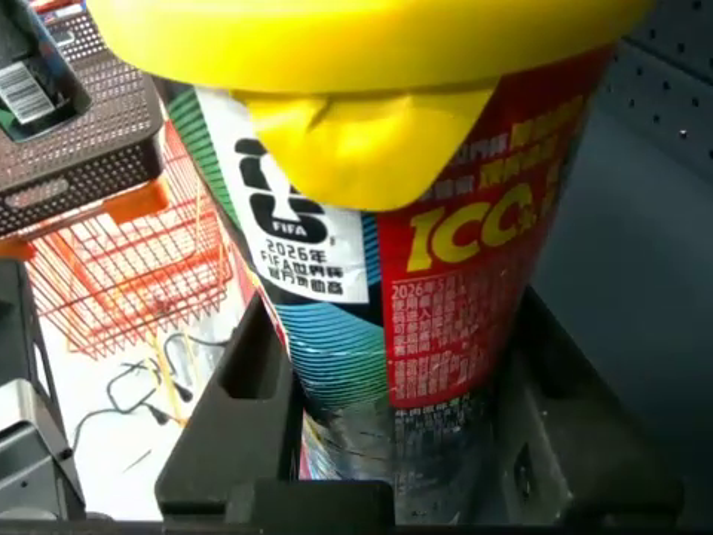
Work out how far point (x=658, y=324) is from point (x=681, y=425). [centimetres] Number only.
5.6
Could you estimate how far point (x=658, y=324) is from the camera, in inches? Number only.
10.5
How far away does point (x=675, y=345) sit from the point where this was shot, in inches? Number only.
10.2
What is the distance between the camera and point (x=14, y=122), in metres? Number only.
0.368
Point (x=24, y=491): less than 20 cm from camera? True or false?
false
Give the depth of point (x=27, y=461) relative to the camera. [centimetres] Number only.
42.7
